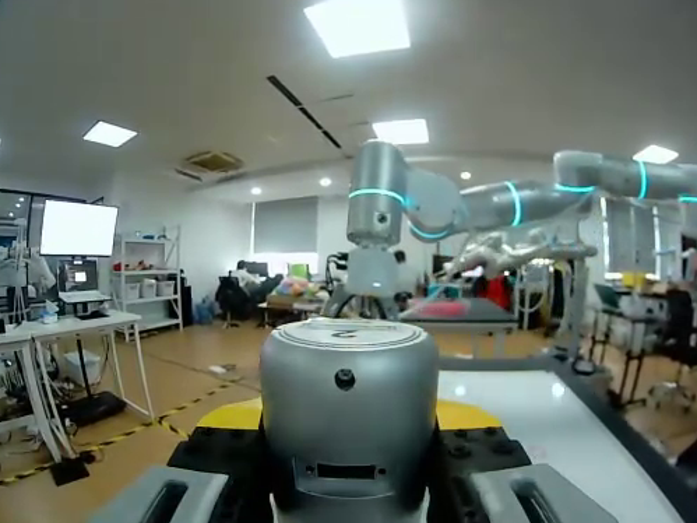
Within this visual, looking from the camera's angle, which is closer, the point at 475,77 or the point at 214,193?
the point at 475,77

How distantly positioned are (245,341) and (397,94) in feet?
11.56

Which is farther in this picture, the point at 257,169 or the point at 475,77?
the point at 257,169

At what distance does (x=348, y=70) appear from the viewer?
6.821ft

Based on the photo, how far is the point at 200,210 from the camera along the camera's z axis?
16.440 feet

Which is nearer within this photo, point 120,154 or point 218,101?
point 218,101

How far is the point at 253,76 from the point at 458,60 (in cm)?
166.8

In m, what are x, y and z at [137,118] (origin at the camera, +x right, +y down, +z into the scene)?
(-2.219, -1.536, 2.255)

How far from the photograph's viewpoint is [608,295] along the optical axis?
1.77 meters

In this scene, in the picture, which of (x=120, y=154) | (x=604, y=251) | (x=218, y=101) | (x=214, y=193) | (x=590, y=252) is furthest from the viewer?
(x=214, y=193)

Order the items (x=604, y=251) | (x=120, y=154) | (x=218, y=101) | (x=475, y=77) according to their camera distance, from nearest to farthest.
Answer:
(x=475, y=77) < (x=218, y=101) < (x=120, y=154) < (x=604, y=251)

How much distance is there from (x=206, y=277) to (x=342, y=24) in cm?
488.3

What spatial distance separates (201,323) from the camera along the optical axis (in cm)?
467.0

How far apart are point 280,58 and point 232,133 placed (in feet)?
4.91

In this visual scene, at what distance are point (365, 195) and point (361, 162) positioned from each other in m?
0.07

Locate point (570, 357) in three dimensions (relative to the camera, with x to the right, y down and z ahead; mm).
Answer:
(1767, 742, 1775)

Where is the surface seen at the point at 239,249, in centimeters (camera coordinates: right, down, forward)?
(-224.9, -25.8, 582.7)

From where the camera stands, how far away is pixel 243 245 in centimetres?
589.8

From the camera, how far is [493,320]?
153.8 cm

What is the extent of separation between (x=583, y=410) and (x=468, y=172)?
435.2 cm

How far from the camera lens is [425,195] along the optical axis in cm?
51.7

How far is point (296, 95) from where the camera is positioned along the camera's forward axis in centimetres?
243.1

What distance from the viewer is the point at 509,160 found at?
3.54 m
